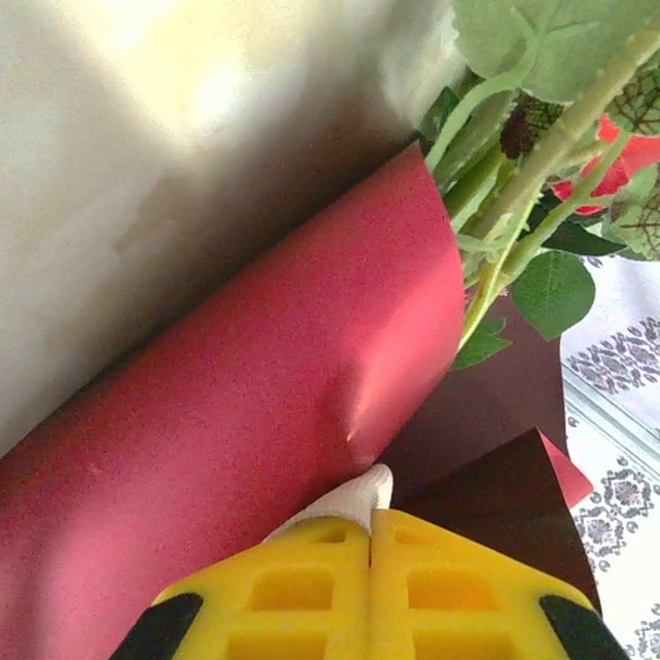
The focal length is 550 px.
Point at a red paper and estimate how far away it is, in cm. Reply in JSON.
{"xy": [278, 391], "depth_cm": 7.8}
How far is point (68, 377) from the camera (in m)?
0.092
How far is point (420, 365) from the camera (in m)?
0.087
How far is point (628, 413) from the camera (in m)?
0.677
